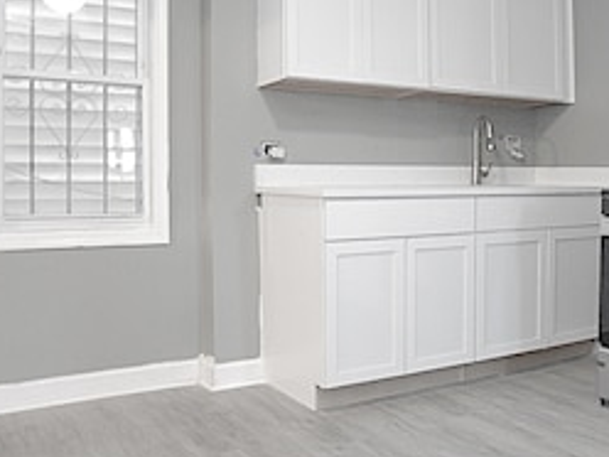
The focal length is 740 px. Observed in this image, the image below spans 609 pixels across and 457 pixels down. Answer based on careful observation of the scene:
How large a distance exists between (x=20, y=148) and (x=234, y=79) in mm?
1005

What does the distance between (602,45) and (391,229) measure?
190cm

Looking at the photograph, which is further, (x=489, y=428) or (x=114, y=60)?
(x=114, y=60)

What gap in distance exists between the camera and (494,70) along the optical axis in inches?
162

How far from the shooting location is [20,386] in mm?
3570

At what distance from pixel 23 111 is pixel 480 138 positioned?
7.96 feet

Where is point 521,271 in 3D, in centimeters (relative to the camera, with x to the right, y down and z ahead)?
(113, 22, 371)

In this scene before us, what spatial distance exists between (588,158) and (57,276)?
2.95m

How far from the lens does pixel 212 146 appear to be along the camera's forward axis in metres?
3.77

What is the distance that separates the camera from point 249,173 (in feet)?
12.6

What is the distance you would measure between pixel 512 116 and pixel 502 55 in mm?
619

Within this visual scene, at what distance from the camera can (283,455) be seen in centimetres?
287

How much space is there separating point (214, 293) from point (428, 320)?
1060mm

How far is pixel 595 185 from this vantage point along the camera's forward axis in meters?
4.17

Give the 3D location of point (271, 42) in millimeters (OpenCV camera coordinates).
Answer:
(-142, -915, 3682)

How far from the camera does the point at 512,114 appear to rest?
4.65 meters

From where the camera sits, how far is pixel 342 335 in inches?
130

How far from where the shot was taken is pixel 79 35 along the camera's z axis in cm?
370

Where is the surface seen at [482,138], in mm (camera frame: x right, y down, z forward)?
(1095, -549, 4380)
